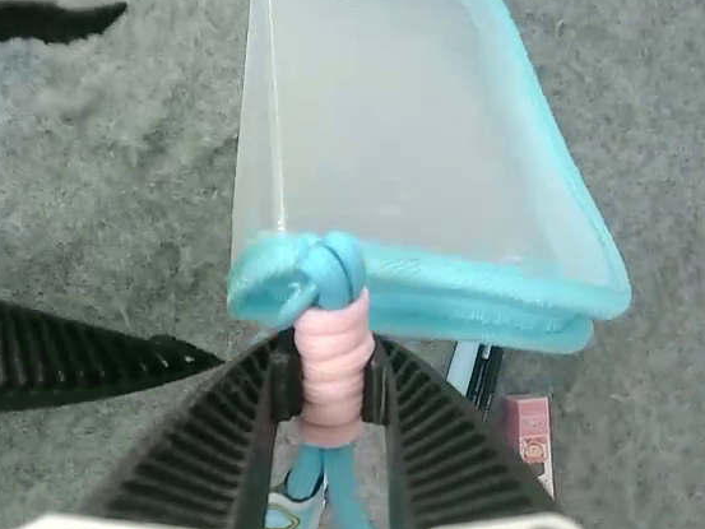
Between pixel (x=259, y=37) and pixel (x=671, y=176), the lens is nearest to pixel (x=259, y=37).
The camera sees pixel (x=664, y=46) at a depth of 12.4 in.
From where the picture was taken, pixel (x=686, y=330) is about 12.1 in away.
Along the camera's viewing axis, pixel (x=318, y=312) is 4.8 in out.
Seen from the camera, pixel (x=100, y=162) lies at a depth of 10.5 in.
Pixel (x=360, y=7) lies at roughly 11.1 in from the camera.
